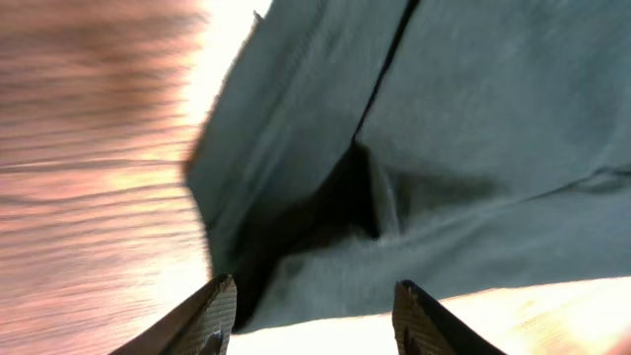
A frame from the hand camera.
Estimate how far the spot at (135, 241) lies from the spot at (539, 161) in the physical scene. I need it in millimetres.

228

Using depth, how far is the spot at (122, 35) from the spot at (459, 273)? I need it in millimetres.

231

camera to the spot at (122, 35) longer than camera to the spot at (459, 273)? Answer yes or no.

no

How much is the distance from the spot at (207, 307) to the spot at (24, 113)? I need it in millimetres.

92

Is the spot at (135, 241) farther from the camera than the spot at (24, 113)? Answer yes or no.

yes

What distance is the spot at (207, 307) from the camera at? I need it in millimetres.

72

